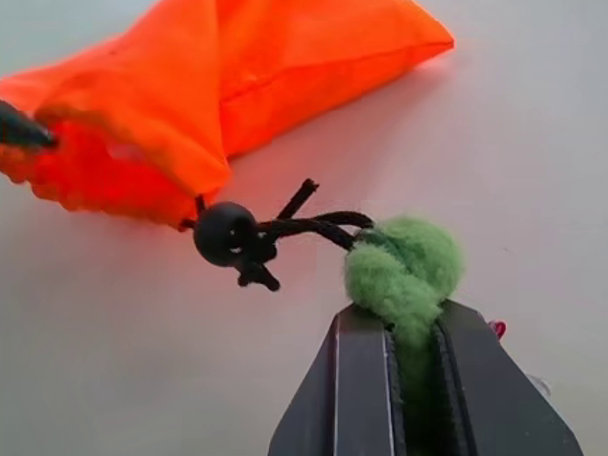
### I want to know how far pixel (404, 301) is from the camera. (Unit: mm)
82 millimeters

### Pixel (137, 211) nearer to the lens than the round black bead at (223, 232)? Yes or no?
No

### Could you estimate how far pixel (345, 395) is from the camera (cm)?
6.5 centimeters

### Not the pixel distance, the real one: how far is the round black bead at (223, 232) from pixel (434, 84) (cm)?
15.0 centimeters

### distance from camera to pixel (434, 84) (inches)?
9.6 inches

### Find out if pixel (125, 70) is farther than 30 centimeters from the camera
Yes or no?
No

